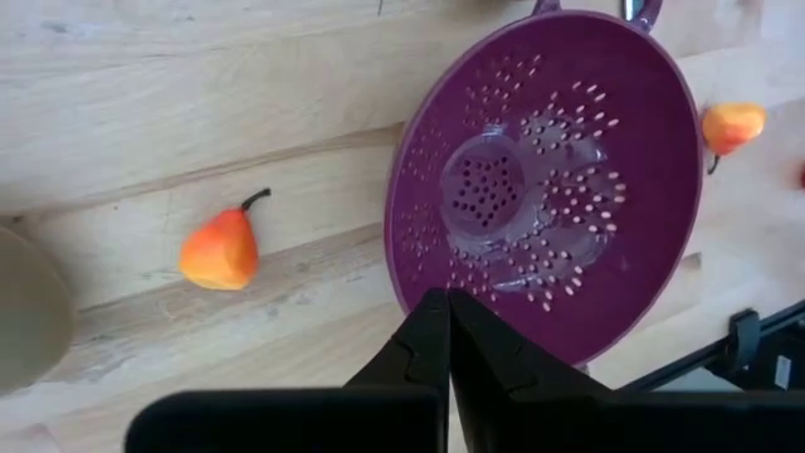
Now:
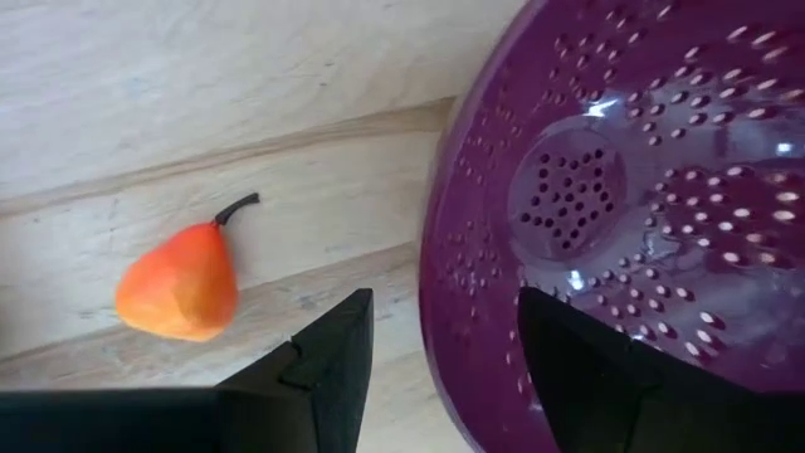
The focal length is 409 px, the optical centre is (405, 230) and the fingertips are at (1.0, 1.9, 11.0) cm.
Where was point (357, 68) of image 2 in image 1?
[338, 103]
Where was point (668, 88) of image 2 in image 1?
[544, 117]
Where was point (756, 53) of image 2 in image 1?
[590, 97]
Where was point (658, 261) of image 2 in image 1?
[547, 233]
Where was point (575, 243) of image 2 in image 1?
[491, 222]
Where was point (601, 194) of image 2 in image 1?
[508, 187]
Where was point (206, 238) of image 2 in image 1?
[237, 219]
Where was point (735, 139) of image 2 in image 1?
[580, 147]
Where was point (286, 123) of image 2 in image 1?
[290, 140]
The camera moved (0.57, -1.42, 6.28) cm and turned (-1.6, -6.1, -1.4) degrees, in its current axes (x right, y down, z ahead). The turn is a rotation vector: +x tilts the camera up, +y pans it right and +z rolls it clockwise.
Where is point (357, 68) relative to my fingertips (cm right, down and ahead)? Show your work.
Match in image 1: (338, 103)
Lens distortion: small
With the camera's turn undone = (338, 103) rotated by (1.6, 6.1, 1.4) degrees = (385, 91)
Parallax in x = 385 − 357 = 28 px
Pixels from centre = 385 − 405 = -20 px
Depth = (focal length × move right − pixels from centre × move ahead) ÷ parallax = (409 × 0.57 − (-20) × 6.28) ÷ 28 = (233.13 − (-125.6)) ÷ 28 = 358.73 ÷ 28 = 12.8 cm
Right of the camera = (x − centre x) × depth ÷ focal length = (357 − 405) × 12.8 ÷ 409 = -1.5 cm
Down from the camera = (y − centre y) × depth ÷ focal length = (68 − 230) × 12.8 ÷ 409 = -5.1 cm
From the fingertips = (right, down, depth) − fingertips = (-1.5, -5.1, 12.8) − (1.0, 1.9, 11.0) = (-2.5, -7.0, 1.8) cm
Between the fingers? no
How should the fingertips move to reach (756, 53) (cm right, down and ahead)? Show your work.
Match in image 1: (590, 97)
Lens distortion: small
With the camera's turn undone = (590, 97) rotated by (1.6, 6.1, 1.4) degrees = (651, 82)
Parallax in x = 651 − 756 = -105 px
Pixels from centre = 651 − 405 = 246 px
Depth = (focal length × move right − pixels from centre × move ahead) ÷ parallax = (409 × 0.57 − 246 × 6.28) ÷ (-105) = (233.13 − 1544.88) ÷ (-105) = -1311.75 ÷ (-105) = 12.5 cm
Right of the camera ≈ 10.9 cm
Down from the camera ≈ -5.5 cm
From the fingertips = (right, down, depth) − fingertips = (10.9, -5.5, 12.5) − (1.0, 1.9, 11.0) = (9.9, -7.4, 1.5) cm
Between the fingers? no
